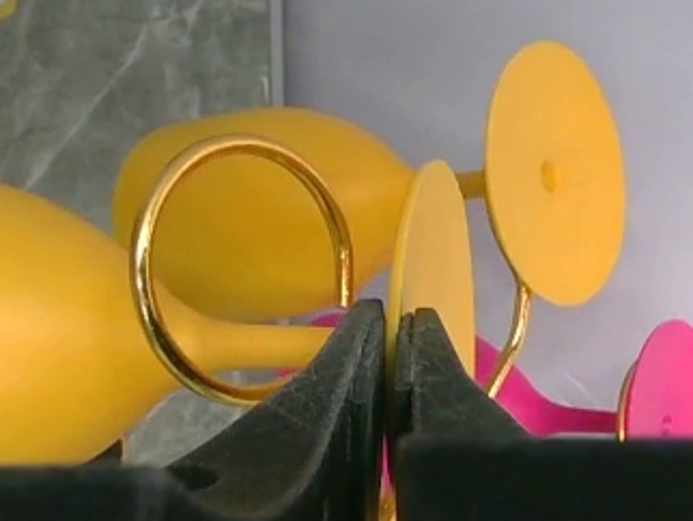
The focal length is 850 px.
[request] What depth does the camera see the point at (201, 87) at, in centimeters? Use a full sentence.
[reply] In camera coordinates, the point at (201, 87) has a depth of 52.8 cm.
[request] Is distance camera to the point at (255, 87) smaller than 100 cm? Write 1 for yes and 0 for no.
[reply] 1
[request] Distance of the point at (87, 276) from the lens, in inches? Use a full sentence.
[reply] The point at (87, 276) lies at roughly 7.5 in from the camera.
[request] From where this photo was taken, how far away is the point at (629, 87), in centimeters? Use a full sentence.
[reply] The camera is separated from the point at (629, 87) by 43.8 cm.
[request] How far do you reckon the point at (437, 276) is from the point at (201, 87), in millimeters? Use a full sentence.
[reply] distance from the point at (437, 276) to the point at (201, 87) is roughly 391 mm
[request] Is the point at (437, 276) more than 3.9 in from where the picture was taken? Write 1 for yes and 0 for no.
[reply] 1
